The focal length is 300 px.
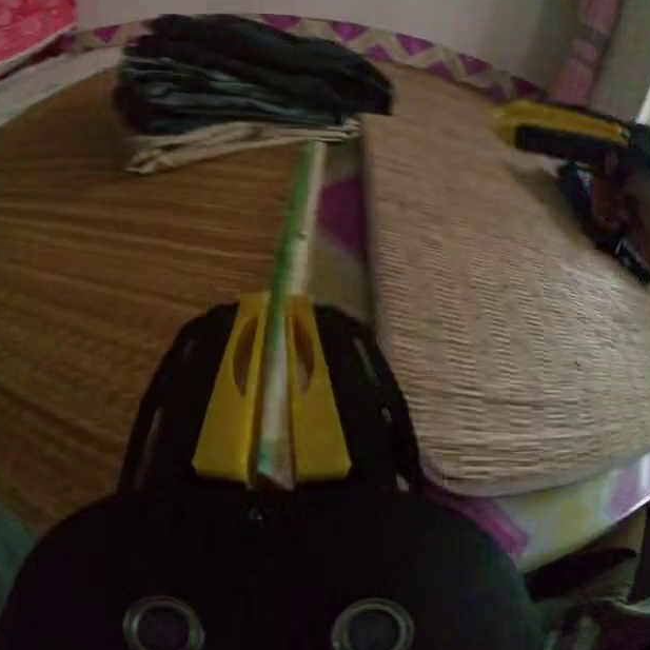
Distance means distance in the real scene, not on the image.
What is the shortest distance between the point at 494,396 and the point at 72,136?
91.5 centimetres

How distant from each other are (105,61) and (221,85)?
161.0cm

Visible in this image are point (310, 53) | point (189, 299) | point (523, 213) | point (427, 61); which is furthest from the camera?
point (427, 61)

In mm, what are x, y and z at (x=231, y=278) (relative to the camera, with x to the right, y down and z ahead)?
(-99, -48, 303)

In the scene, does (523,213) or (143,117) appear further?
(523,213)

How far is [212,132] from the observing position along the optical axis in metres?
0.397

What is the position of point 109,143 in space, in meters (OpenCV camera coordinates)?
(-0.420, -0.353, 0.417)

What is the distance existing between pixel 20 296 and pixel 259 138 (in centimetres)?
44.9

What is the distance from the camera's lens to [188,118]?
36.5 centimetres

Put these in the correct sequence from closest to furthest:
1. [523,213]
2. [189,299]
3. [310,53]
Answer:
[189,299], [310,53], [523,213]

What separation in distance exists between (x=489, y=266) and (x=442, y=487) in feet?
1.054

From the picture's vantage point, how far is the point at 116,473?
0.574 feet

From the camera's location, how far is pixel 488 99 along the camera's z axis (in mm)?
1420

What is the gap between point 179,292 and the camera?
28.1cm

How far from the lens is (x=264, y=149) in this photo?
0.455m

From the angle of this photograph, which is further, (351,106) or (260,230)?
(351,106)

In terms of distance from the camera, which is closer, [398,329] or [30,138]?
[398,329]

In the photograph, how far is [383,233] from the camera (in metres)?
0.400

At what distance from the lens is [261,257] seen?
32.5 cm

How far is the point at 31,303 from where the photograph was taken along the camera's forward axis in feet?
0.760

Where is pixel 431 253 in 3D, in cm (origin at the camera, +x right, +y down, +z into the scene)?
(15.1, -9.6, 40.0)

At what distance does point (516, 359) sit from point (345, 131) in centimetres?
51.8

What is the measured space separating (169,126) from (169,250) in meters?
0.234
